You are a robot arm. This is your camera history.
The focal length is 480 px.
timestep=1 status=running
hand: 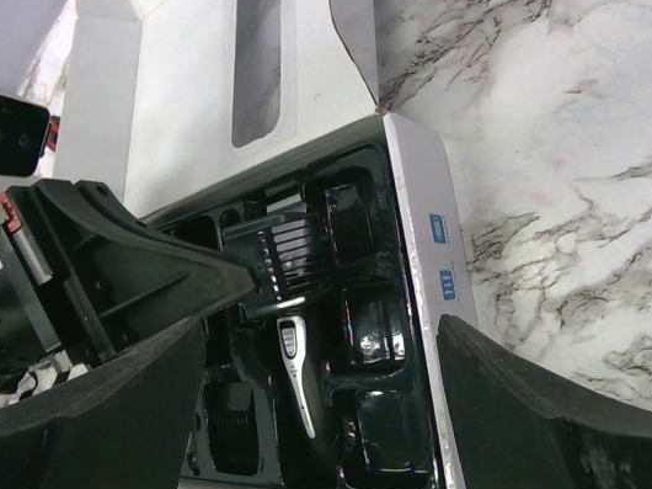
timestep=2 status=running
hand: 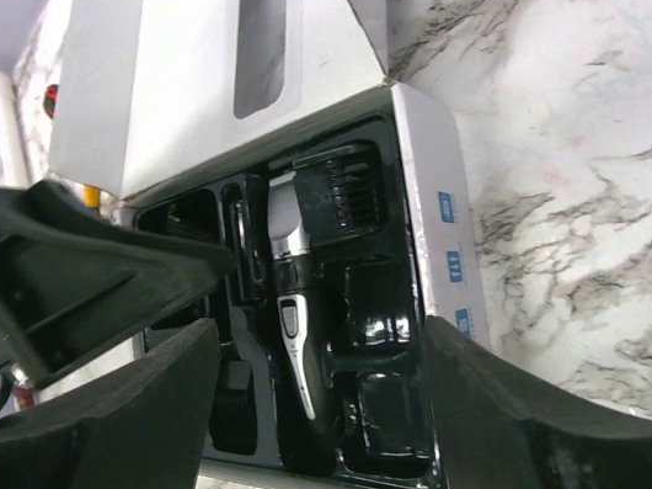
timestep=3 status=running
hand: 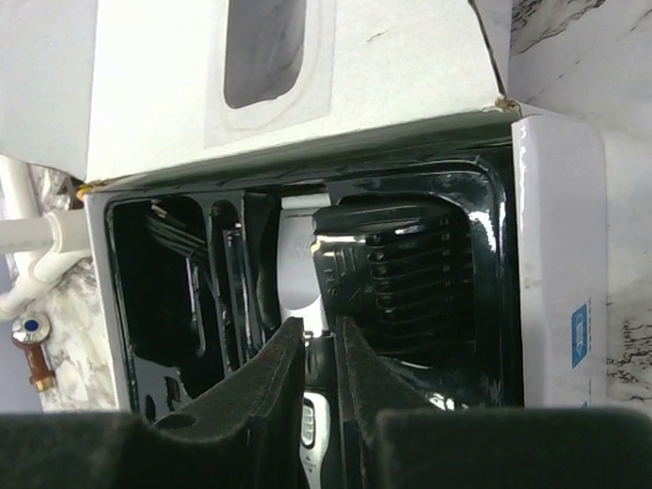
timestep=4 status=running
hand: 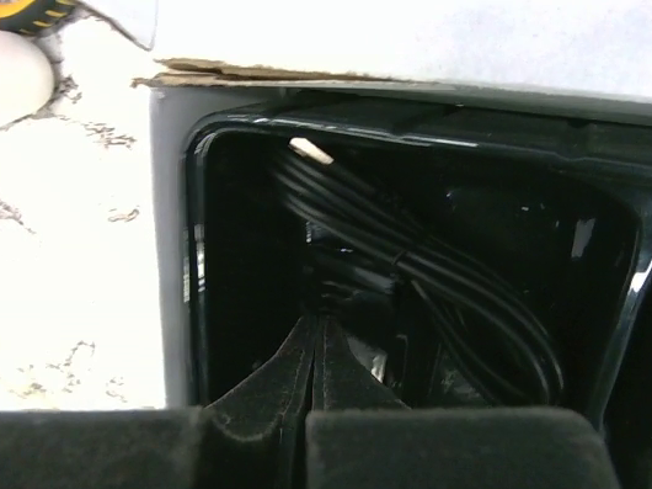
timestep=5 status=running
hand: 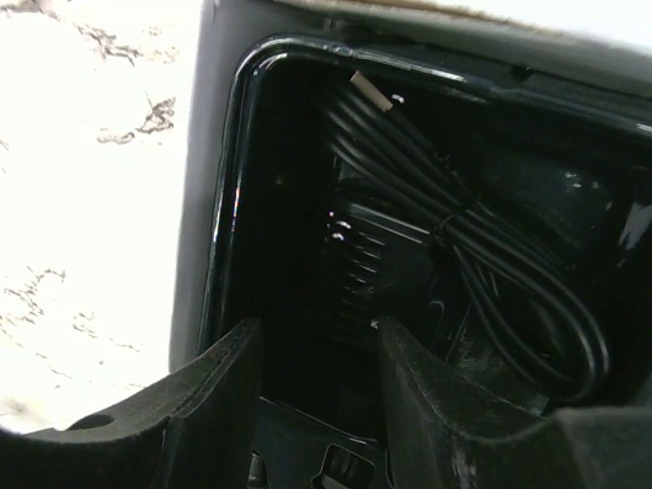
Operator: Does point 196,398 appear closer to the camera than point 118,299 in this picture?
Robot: yes
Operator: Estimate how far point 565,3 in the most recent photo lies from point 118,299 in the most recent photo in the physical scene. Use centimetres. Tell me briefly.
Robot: They're about 22 cm apart.
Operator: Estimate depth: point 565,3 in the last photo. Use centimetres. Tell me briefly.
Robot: 8 cm.
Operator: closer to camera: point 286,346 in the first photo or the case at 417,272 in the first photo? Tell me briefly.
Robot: That would be the case at 417,272 in the first photo.
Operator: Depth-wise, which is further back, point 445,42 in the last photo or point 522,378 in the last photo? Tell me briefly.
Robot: The more distant is point 522,378 in the last photo.
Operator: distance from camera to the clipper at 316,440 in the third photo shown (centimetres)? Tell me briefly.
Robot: I'd estimate 19 cm.
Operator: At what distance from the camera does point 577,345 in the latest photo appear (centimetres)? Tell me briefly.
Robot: 11 cm.
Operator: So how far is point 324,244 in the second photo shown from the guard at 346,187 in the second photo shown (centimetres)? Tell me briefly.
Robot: Somewhere around 3 cm.
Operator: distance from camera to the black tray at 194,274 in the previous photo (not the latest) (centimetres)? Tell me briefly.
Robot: Somewhere near 13 cm.
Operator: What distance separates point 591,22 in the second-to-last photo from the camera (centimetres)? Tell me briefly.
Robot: About 8 cm from the camera.
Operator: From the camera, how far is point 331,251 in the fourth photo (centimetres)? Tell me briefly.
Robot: Roughly 15 cm from the viewpoint.
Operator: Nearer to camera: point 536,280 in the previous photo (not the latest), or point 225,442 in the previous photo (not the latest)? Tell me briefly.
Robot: Point 225,442 in the previous photo (not the latest) is in front.
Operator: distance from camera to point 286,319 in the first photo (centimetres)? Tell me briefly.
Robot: 30 cm or so.
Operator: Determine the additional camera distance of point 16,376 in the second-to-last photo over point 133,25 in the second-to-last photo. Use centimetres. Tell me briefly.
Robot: Point 16,376 in the second-to-last photo sits 21 cm further back.
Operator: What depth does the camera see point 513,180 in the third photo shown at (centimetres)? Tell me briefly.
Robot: 12 cm.
